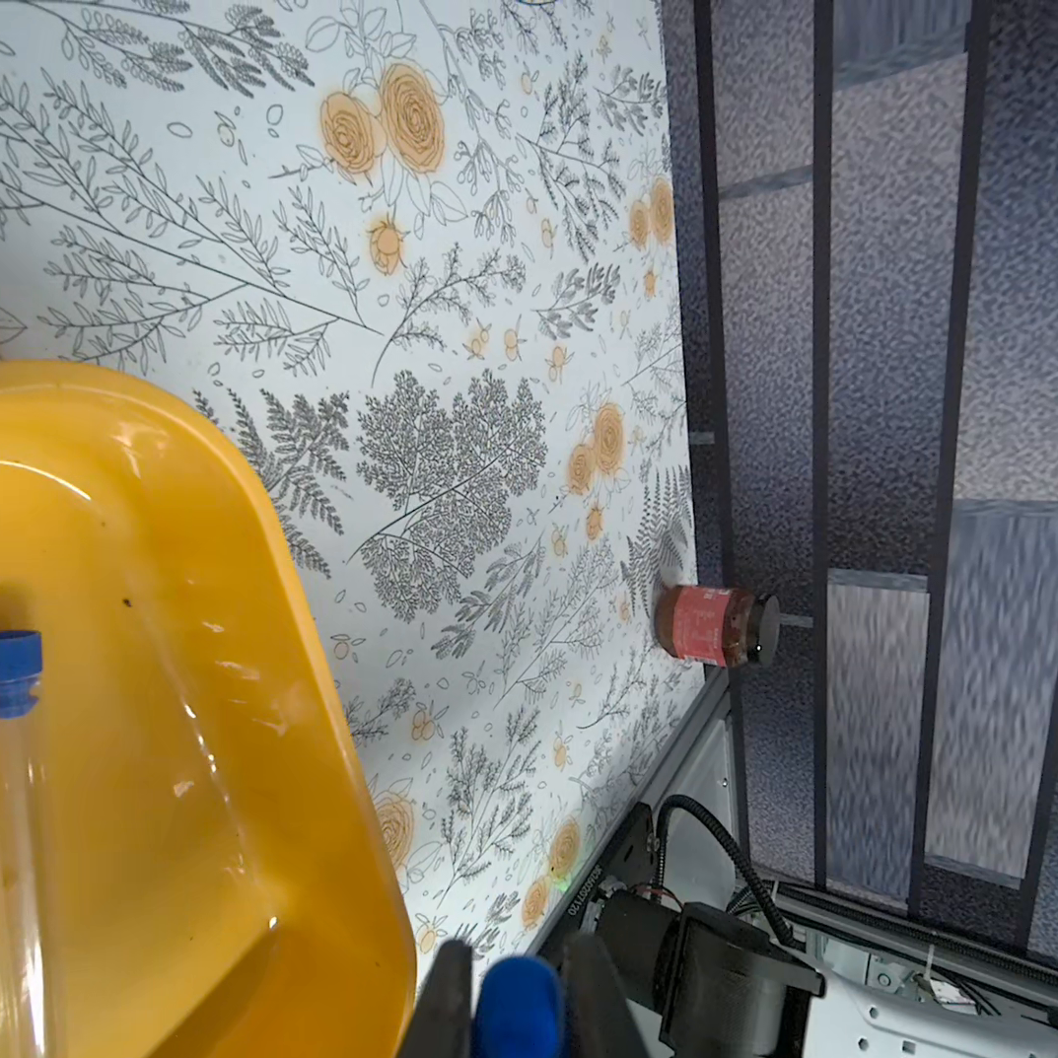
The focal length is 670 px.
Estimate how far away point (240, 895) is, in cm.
25.2
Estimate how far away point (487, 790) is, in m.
0.378
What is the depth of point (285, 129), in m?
0.241
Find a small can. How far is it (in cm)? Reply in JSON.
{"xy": [720, 626], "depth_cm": 50.0}
